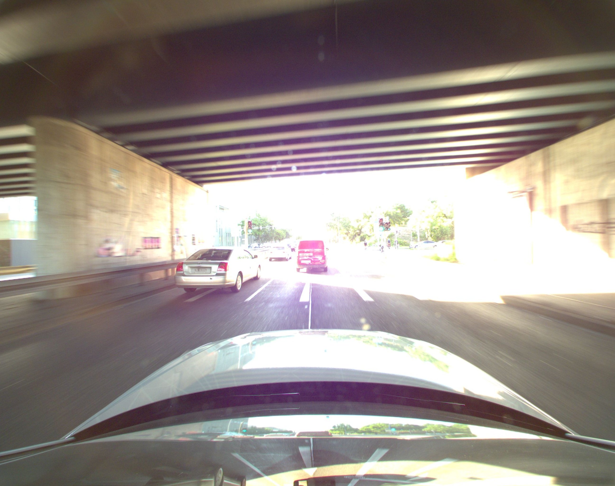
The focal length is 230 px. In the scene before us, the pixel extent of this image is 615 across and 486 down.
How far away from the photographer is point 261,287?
8.18 metres

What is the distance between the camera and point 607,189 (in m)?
6.58

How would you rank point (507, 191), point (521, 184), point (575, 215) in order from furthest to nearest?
point (507, 191) → point (521, 184) → point (575, 215)

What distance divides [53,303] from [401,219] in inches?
2690

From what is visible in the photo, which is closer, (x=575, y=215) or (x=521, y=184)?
(x=575, y=215)

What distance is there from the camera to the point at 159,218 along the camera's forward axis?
9.63 meters

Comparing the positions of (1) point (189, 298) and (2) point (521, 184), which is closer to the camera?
(1) point (189, 298)

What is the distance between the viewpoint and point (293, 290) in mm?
7580

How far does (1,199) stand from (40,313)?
68.2ft

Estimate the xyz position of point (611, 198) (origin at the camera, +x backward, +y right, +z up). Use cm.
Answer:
(-648, 844, 121)

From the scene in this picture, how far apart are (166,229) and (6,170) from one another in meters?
8.90

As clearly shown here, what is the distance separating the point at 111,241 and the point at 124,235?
0.63 metres

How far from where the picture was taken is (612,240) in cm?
647

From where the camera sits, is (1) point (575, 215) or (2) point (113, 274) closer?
(2) point (113, 274)

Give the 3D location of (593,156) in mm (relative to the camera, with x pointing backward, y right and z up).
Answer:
(-6865, 8412, 2501)

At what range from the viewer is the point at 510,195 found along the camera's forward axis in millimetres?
9639

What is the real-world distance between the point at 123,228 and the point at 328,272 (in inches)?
341

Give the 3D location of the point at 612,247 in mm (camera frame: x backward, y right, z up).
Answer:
(-6482, 8479, -151)

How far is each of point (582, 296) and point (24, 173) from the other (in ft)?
70.6

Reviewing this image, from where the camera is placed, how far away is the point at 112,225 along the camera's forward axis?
7389 mm

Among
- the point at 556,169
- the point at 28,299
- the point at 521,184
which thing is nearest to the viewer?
the point at 28,299

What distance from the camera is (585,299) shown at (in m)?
5.07

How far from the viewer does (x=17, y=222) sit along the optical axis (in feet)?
68.9
